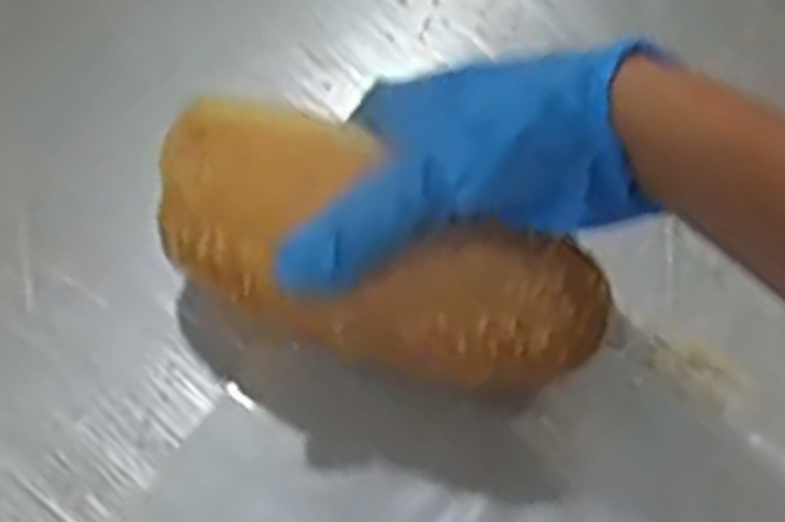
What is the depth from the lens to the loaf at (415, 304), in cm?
46.0
